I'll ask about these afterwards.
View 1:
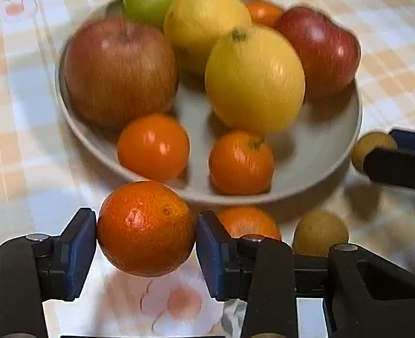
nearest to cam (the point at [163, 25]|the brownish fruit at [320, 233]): brownish fruit at [320, 233]
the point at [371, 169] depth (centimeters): 21
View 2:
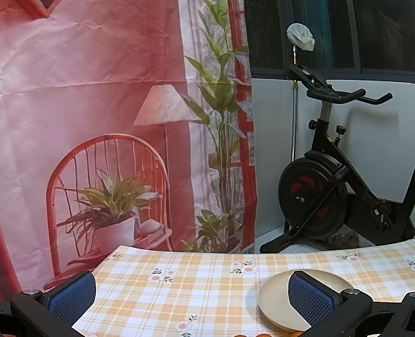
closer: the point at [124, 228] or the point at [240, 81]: point at [124, 228]
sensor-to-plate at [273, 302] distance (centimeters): 52
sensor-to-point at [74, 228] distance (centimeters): 72
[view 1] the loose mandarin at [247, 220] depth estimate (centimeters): 20
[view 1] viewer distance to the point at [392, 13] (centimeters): 39
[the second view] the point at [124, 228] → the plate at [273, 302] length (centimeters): 50
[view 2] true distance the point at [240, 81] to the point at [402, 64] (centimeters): 103
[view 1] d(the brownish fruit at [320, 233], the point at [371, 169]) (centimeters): 5
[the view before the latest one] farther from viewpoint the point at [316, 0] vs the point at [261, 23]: point at [316, 0]
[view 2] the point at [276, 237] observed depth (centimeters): 175
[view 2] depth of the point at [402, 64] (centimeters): 138
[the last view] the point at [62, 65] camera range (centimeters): 65
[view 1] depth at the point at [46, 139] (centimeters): 24
